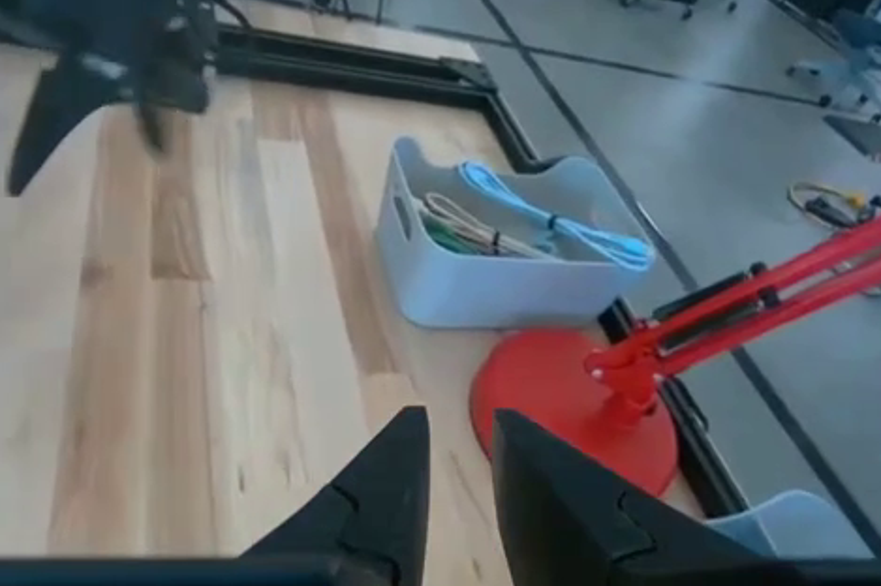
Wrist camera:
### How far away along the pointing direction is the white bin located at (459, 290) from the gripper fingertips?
12.6 in.

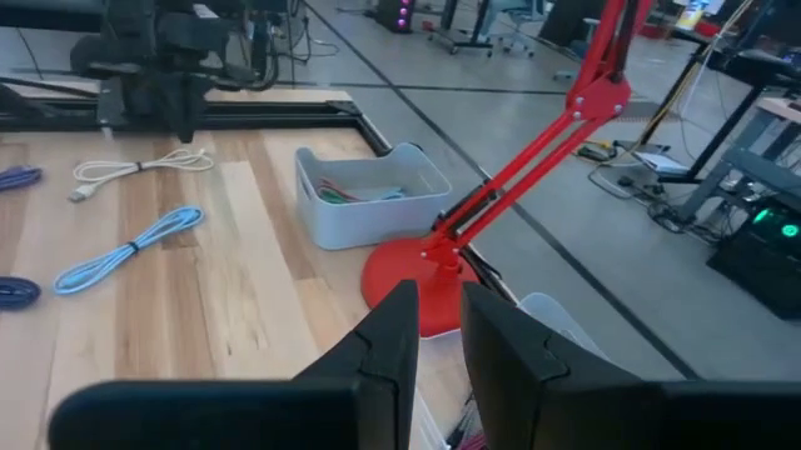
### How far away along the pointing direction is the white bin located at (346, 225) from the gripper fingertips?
15.2 in.

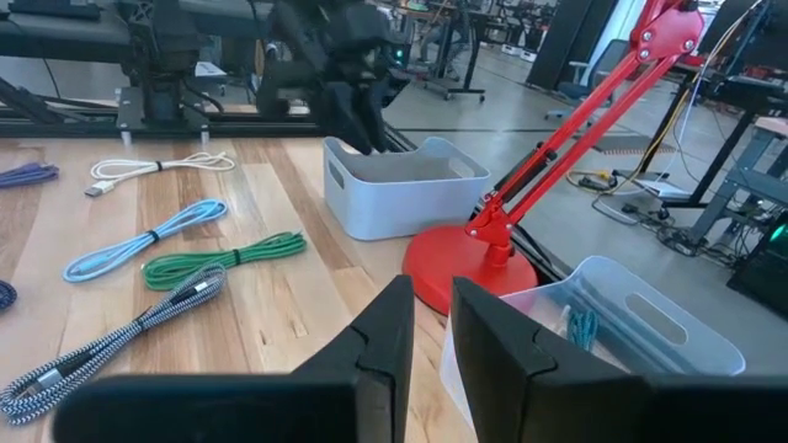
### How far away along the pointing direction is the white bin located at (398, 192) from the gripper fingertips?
13.5 in.

